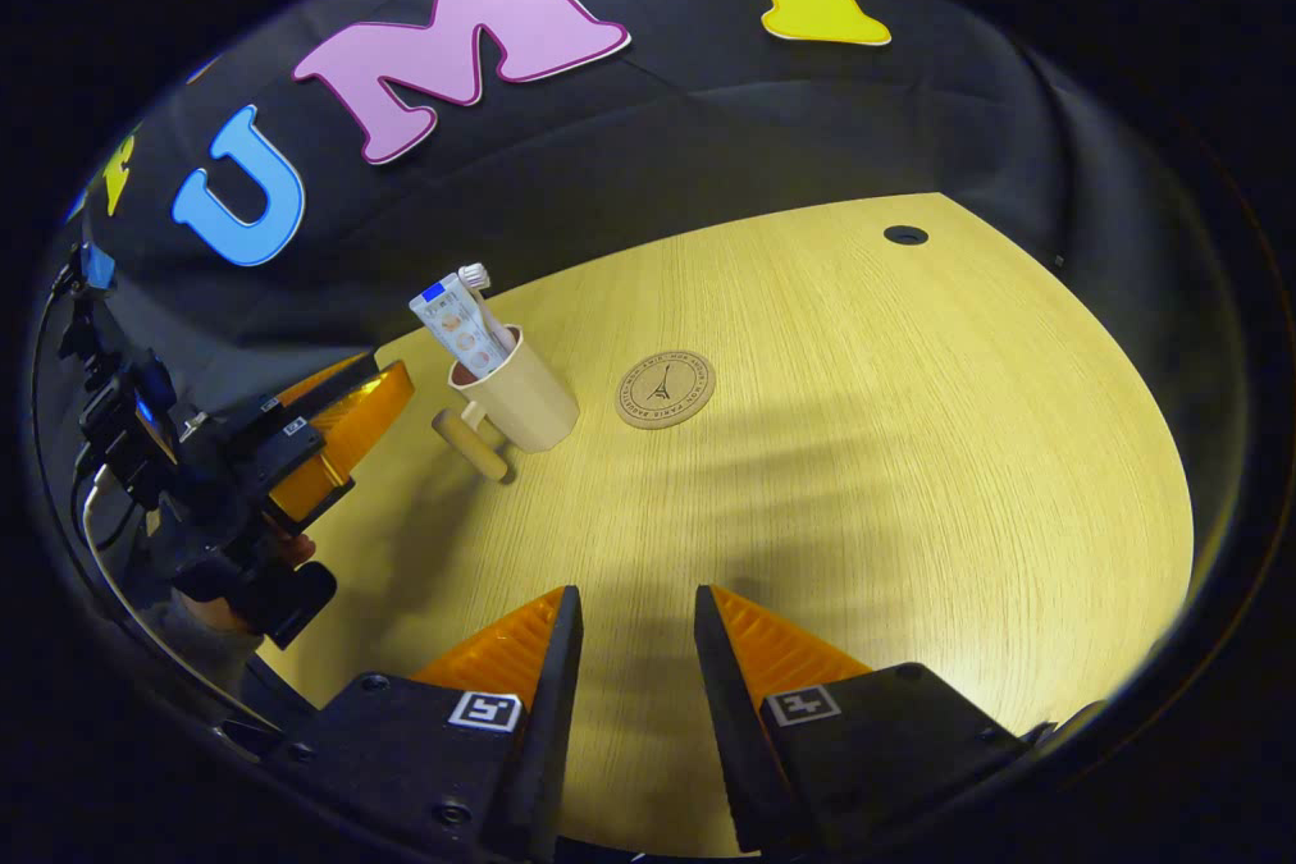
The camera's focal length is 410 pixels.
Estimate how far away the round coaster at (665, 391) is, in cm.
37.8
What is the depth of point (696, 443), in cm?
31.1
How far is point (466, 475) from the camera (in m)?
0.399
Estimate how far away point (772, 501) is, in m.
0.253
